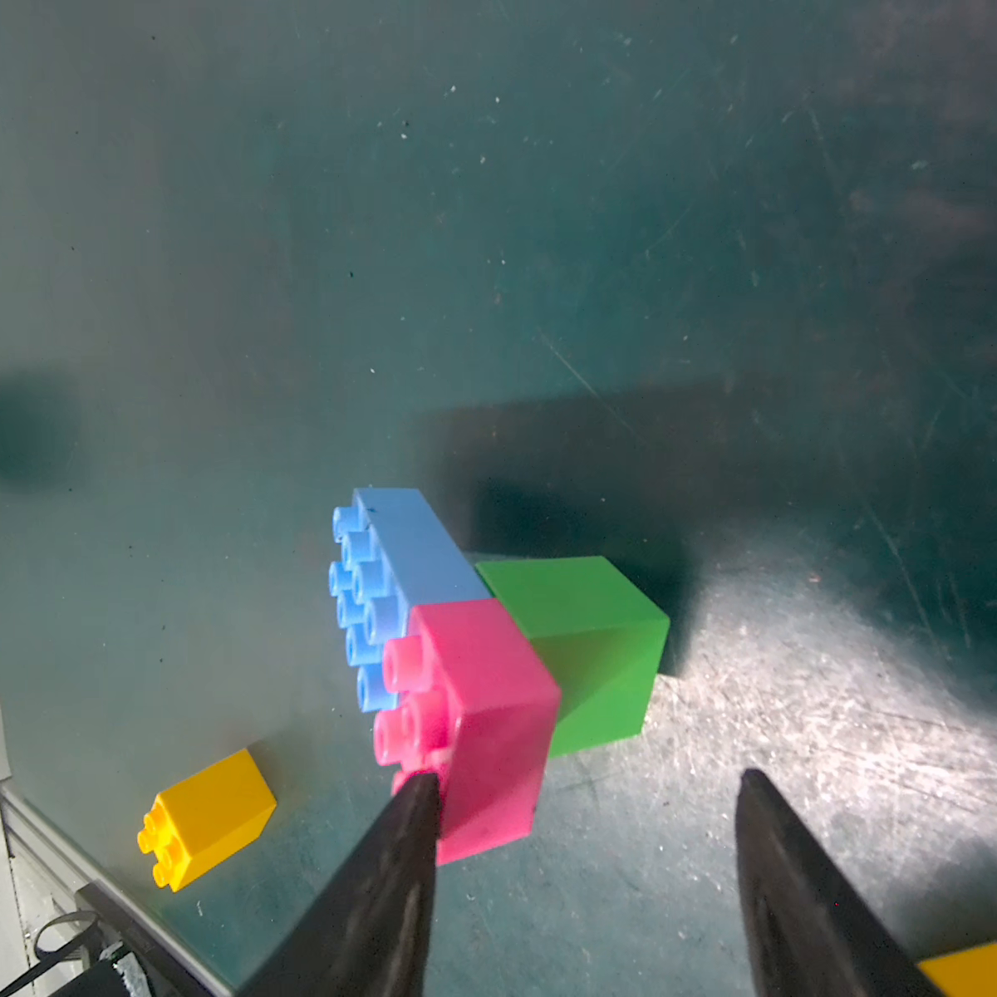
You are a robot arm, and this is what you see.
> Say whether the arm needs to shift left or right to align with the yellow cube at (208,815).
Should be left.
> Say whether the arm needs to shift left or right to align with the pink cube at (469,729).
Should be left.
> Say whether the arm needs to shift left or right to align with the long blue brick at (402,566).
Should be left.
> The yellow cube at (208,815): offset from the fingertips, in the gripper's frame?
In gripper coordinates, the offset from the fingertips to the yellow cube at (208,815) is 0.169 m left, 0.152 m down and 0.103 m forward.
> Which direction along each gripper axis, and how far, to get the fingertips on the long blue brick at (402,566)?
It's 0.037 m left, 0.021 m up and 0.037 m forward.
